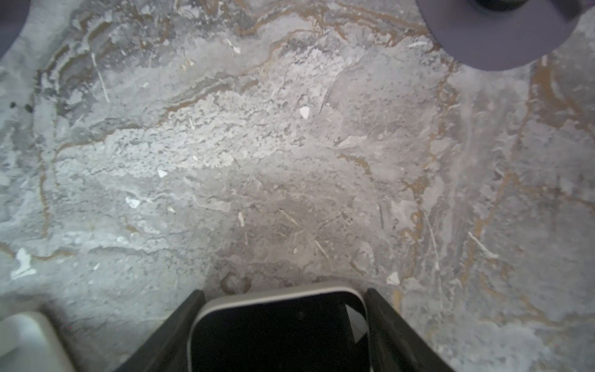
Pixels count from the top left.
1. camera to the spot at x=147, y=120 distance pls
about 0.105 m
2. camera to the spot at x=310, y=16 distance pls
about 0.108 m
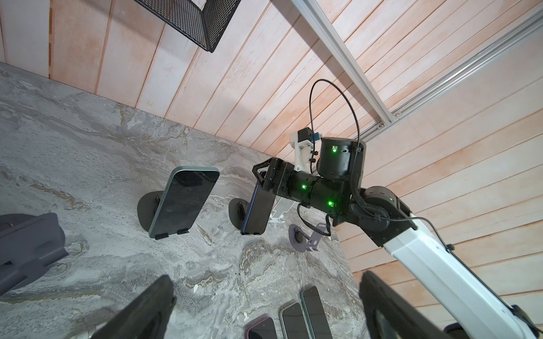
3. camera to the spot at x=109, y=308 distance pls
about 0.259 m
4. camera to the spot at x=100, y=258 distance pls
about 0.278 m
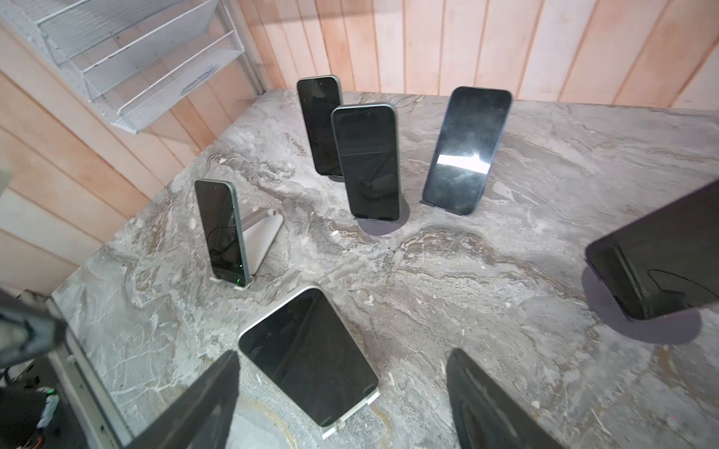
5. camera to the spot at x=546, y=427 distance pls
about 0.218 m
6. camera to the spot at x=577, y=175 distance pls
about 0.347 m
